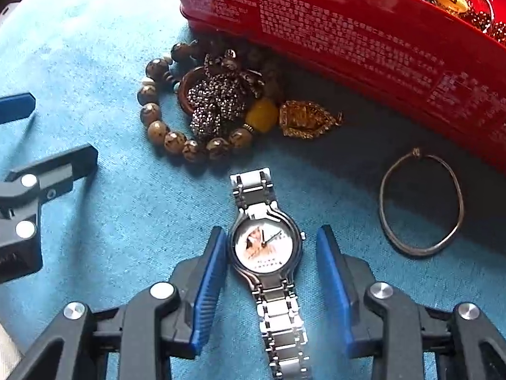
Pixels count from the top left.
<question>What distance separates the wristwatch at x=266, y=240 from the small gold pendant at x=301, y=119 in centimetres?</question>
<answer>5.4 cm.</answer>
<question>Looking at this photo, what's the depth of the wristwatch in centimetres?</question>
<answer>11.4 cm.</answer>
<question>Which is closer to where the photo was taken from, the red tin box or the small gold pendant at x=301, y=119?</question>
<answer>The red tin box.</answer>
